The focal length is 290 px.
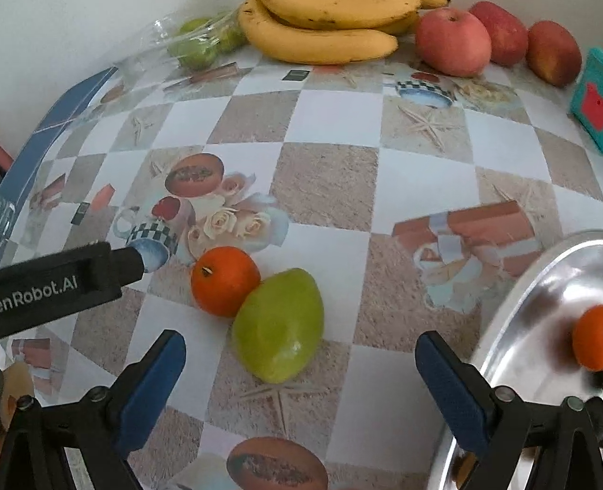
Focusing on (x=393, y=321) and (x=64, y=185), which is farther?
(x=64, y=185)

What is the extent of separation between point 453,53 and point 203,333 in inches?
11.06

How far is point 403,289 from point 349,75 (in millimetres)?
190

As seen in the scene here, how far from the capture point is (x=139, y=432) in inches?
2.41

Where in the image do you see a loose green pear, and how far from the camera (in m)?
(279, 325), 0.114 m

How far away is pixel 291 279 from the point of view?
0.418 feet

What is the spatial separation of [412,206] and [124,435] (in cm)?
17.0

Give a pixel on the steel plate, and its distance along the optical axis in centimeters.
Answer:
(536, 268), 10.0 centimeters

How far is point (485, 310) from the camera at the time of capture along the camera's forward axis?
0.128 metres

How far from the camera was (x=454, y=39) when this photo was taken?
0.560 ft

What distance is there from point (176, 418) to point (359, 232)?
0.489 feet

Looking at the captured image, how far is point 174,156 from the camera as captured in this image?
0.217 metres

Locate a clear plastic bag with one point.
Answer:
(200, 41)

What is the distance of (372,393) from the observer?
12.3 cm

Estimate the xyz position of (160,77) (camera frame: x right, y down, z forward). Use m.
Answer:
(-0.187, -0.225, 0.306)

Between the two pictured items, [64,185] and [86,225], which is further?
[64,185]

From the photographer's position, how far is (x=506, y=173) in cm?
15.6

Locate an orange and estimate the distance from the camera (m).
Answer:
(225, 280), 0.131 m

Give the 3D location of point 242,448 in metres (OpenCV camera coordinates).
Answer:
(-0.030, 0.104, 0.120)

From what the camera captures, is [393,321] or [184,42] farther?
[184,42]

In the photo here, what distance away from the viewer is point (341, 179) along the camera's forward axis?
17.5 cm

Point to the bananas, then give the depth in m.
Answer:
(328, 22), 0.203 m
